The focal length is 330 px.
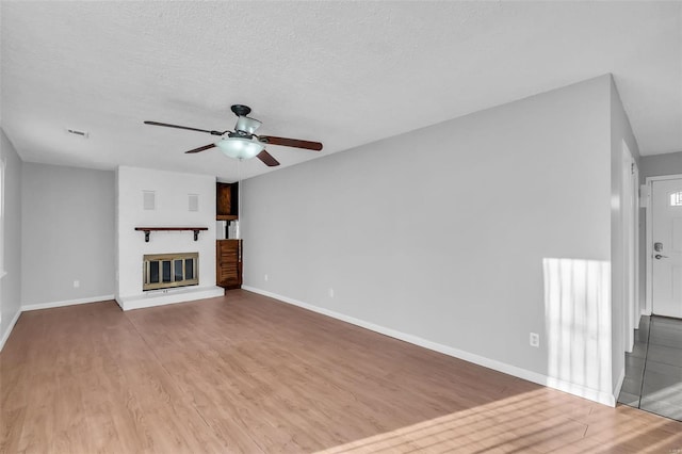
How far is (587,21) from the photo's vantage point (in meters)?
1.89

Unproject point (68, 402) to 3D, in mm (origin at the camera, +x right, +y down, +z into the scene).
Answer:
(-2147, 1382, 2607)

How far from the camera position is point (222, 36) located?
201cm

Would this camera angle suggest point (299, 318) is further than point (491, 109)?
Yes

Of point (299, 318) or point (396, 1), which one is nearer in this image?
point (396, 1)

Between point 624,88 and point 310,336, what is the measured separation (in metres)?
4.00

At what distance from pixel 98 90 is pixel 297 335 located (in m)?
3.27

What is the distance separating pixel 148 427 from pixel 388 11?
3037mm

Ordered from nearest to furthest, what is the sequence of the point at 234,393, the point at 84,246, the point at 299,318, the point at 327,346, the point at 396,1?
the point at 396,1 → the point at 234,393 → the point at 327,346 → the point at 299,318 → the point at 84,246

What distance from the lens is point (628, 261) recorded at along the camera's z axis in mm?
3426

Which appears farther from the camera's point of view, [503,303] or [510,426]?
[503,303]

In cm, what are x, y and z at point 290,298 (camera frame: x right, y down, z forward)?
(-91, 129, 593)

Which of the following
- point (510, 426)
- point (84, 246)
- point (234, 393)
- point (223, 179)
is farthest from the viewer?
point (223, 179)

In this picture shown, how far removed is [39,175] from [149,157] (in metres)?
2.24

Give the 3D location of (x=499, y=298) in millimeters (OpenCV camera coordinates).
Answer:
(1498, 681, 3131)

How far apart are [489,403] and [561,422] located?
461mm

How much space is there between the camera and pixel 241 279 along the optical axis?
24.5ft

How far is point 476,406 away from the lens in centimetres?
252

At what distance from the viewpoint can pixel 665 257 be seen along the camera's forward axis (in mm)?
4852

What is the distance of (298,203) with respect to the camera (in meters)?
5.75

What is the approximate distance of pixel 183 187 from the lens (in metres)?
6.61

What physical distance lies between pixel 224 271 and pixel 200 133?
13.0 feet

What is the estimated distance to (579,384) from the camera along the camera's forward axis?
2.65 metres
